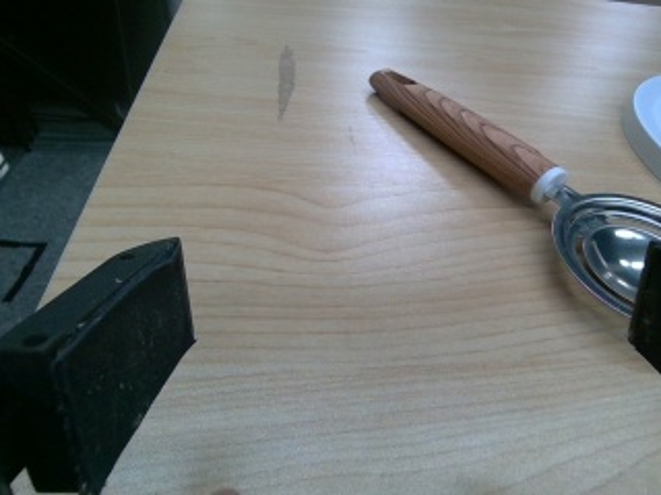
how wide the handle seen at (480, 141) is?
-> 0.7 in
